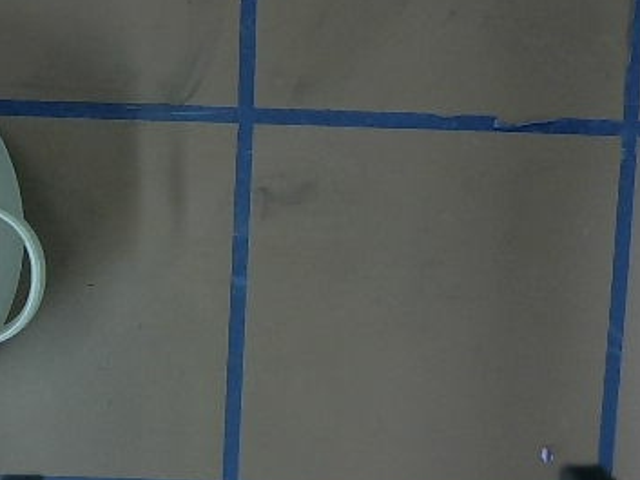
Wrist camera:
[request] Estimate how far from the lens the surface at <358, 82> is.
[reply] Somewhere near 513 millimetres.
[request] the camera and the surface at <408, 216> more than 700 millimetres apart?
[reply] No
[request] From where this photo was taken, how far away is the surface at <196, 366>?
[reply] I'd estimate 532 millimetres.
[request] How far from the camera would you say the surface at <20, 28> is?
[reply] That's 489 millimetres.
